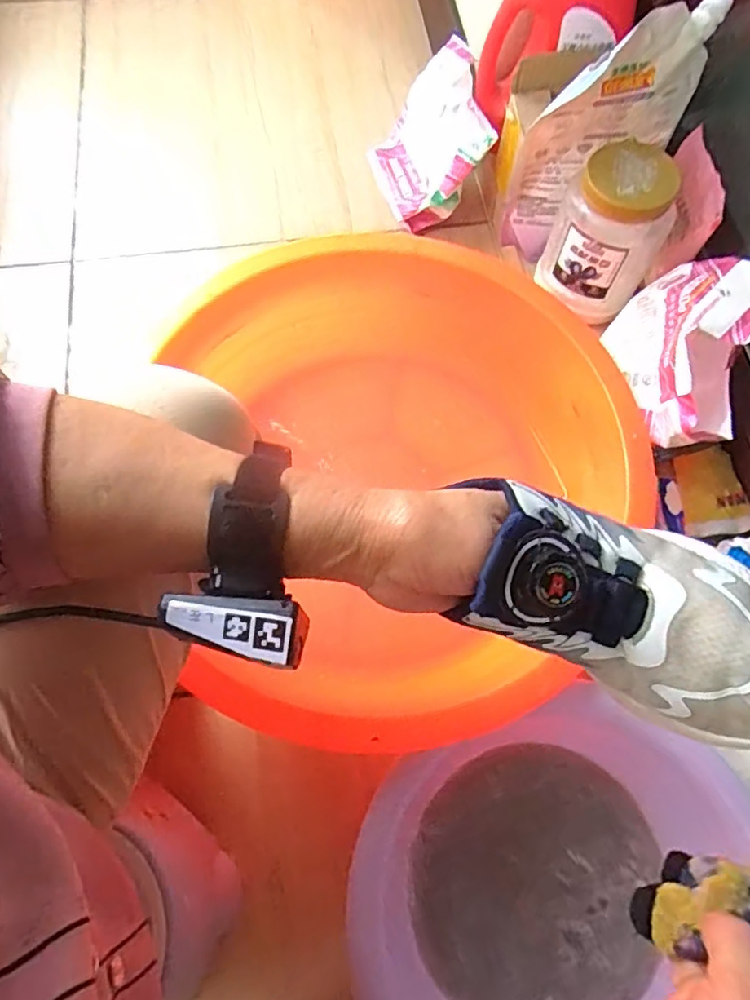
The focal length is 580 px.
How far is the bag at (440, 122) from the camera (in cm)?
80.6
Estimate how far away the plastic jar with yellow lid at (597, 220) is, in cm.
64.8
